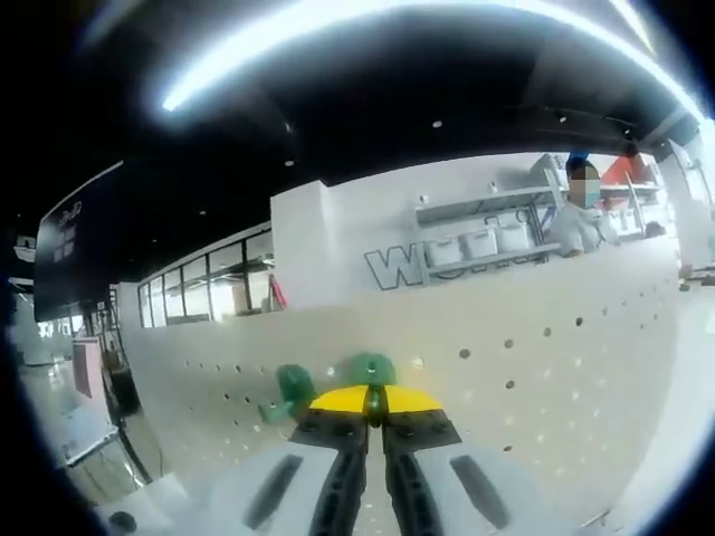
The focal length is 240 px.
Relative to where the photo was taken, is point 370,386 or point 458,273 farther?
point 458,273

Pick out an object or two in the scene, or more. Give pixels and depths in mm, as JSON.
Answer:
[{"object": "plate", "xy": [536, 346], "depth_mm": 105}, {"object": "green hook assembly", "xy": [369, 369], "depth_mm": 120}]

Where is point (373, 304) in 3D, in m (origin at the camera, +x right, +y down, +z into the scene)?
(0.001, 0.016, 0.125)

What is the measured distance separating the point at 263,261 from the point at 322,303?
5.486ft

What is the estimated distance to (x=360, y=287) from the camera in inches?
104.96

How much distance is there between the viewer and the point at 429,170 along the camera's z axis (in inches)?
100.36

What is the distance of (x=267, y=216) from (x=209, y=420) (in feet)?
11.987

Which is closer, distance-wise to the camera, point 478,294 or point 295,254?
point 478,294

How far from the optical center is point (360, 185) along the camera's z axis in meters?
2.740

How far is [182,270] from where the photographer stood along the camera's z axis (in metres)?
4.027

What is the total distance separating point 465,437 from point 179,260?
19.495 ft

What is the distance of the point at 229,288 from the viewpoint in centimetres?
365.8

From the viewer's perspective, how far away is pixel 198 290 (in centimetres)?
385.4

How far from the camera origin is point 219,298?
145.67 inches

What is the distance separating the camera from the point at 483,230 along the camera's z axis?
178.9cm

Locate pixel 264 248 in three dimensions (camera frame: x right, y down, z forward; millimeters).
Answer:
(-1763, -422, 3563)

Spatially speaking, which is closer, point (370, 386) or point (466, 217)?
point (370, 386)

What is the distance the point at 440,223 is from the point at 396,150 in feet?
3.198
